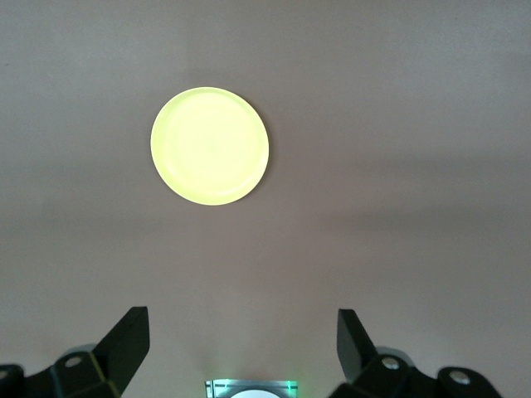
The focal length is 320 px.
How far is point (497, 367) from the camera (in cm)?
63.8
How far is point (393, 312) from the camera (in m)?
0.604
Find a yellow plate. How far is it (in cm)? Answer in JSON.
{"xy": [209, 136], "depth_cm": 50.9}
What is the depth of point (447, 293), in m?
0.589
